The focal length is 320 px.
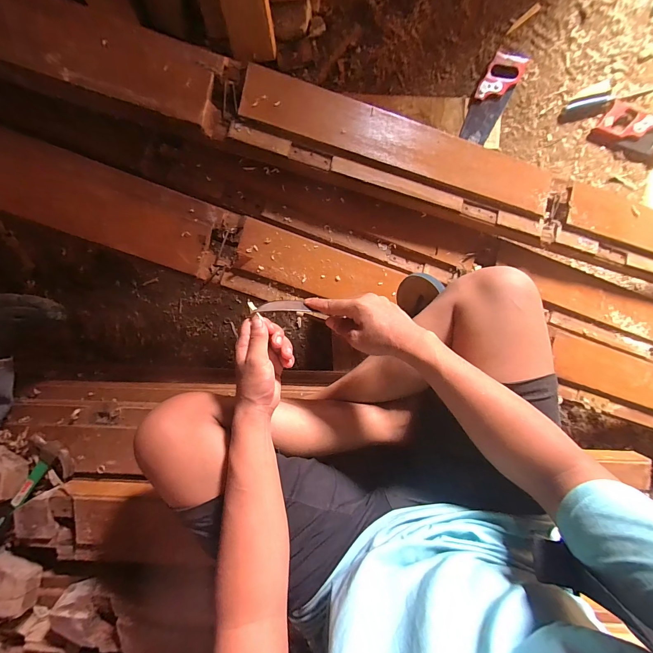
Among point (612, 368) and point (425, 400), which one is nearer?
point (425, 400)

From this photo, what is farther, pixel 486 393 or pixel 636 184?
pixel 636 184

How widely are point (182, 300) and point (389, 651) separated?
888 millimetres

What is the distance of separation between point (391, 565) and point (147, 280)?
933mm

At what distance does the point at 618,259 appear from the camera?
727 mm

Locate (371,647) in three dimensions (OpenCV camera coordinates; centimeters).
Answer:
(3.8, 27.1, 26.2)

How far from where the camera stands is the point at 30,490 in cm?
56.2

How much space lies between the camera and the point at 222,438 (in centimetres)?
39.0

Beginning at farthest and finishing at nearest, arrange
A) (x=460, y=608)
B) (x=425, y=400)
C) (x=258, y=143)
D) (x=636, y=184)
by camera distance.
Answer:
(x=636, y=184) > (x=258, y=143) > (x=425, y=400) > (x=460, y=608)

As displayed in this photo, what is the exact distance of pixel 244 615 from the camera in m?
0.29

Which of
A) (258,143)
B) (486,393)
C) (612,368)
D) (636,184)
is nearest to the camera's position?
(486,393)

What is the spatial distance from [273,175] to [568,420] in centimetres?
94.4

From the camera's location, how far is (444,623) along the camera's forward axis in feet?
0.86

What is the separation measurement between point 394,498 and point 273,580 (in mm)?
178

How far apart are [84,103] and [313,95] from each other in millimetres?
402

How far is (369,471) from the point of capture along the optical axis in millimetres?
562

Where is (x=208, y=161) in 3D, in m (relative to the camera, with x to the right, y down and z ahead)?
(-0.219, -0.302, 0.592)

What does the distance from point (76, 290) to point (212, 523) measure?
91.9 cm

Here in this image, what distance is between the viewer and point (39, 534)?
534 mm

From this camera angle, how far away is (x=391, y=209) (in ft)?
2.18

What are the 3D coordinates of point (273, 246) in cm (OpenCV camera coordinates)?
(-9.8, -14.2, 57.7)

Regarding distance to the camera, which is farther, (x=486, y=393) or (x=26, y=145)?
(x=26, y=145)

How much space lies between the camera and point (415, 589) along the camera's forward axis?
0.31m
